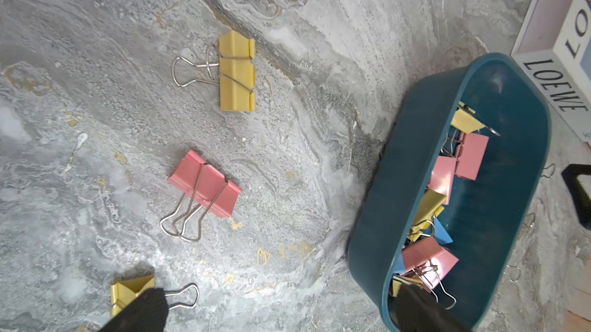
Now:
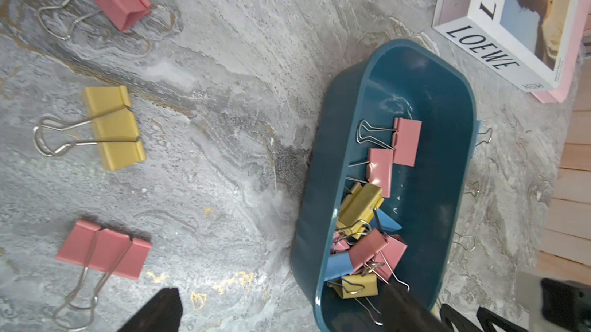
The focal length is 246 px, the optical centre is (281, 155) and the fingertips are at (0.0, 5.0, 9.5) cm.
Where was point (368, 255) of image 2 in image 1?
[421, 260]
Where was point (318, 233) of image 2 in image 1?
[390, 222]
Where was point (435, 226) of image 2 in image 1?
[487, 250]
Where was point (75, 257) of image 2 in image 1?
[188, 181]
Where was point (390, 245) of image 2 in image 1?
[444, 255]
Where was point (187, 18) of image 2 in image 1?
out of view
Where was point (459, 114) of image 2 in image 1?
[530, 142]
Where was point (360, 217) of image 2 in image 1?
[425, 218]
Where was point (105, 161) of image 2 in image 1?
[226, 101]
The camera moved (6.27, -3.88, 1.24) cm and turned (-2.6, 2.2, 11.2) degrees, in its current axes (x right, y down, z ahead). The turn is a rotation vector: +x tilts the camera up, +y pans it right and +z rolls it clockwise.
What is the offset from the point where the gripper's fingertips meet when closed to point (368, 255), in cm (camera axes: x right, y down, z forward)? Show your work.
In image 1: (421, 260)
Lens distortion: small
Without the rotation = (421, 260) rotated by (2.6, -2.2, -11.2) degrees = (423, 218)
Shift in x = 423 - 368 = 55 px
Pixels from centre = 423 - 281 = 142 px
Depth = (focal length * move right - pixels from centre * move ahead) / shift = (246 * 6.27 - 142 * 1.24) / 55 = (1542.42 - 176.08) / 55 = 1366.34 / 55 = 24.8 cm
Right of the camera ~ 8.8 cm
Down from the camera ~ 9.4 cm
Offset = (right, down, depth) - fingertips = (8.8, 9.4, 24.8) - (0.0, 5.0, 9.5) = (8.8, 4.4, 15.3) cm
Is that point where the fingertips would close? no
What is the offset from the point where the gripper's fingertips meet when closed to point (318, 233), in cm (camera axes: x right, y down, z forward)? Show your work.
In image 1: (390, 222)
Lens distortion: small
Without the rotation = (390, 222) rotated by (2.6, -2.2, -11.2) degrees = (388, 188)
Shift in x = 388 - 318 = 70 px
Pixels from centre = 388 - 281 = 107 px
Depth = (focal length * move right - pixels from centre * move ahead) / shift = (246 * 6.27 - 107 * 1.24) / 70 = (1542.42 - 132.68) / 70 = 1409.74 / 70 = 20.1 cm
Right of the camera ~ 3.0 cm
Down from the camera ~ 5.9 cm
Offset = (right, down, depth) - fingertips = (3.0, 5.9, 20.1) - (0.0, 5.0, 9.5) = (3.0, 0.9, 10.6) cm
Is that point where the fingertips would close? no
